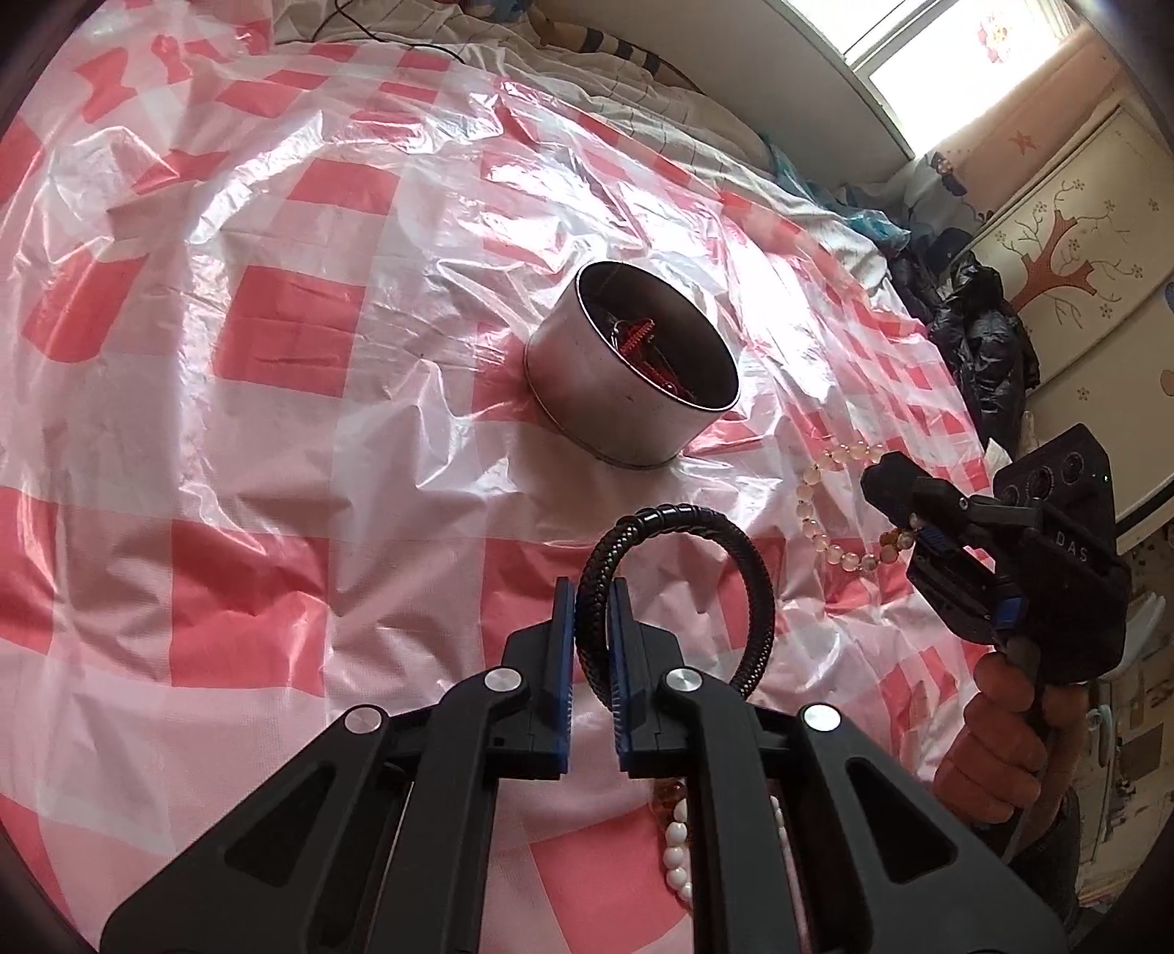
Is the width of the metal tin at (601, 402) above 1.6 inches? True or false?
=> True
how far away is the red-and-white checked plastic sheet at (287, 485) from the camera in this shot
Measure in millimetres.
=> ~126 millimetres
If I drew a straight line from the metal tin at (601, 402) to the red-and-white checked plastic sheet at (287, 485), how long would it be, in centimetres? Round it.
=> ~13 centimetres
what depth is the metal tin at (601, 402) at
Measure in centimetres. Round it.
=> ~19 centimetres
